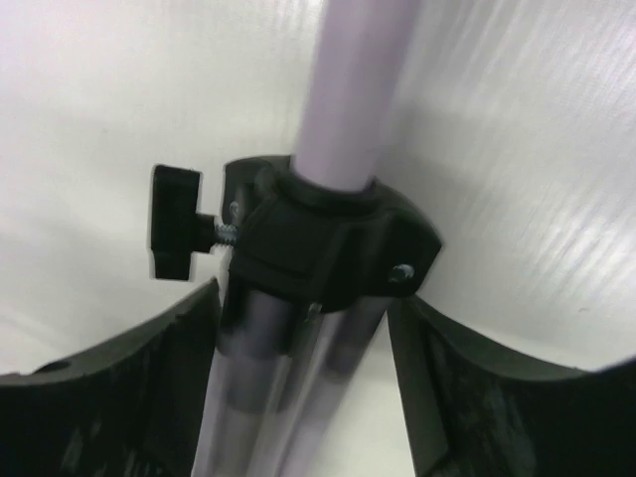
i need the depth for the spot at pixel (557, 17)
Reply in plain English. It's about 10 centimeters away.
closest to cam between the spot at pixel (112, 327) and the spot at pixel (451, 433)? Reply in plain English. The spot at pixel (451, 433) is closer.
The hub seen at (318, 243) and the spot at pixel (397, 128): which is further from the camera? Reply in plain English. The spot at pixel (397, 128), it's more distant.
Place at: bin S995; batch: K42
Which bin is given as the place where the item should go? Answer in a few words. Bin S995
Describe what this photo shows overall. A close view from above shows a stand or tripod-like object with a pale pole running into a black plastic collar that has a black knob on its left side. Grey legs or tubes extend below the collar. Two dark gripper fingers reach in from the bottom corners, and the background is a plain pale surface.
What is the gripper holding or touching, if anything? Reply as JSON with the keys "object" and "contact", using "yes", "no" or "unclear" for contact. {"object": "grey legs or tubes below the black collar", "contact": "unclear"}
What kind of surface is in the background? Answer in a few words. A plain, pale, smooth surface
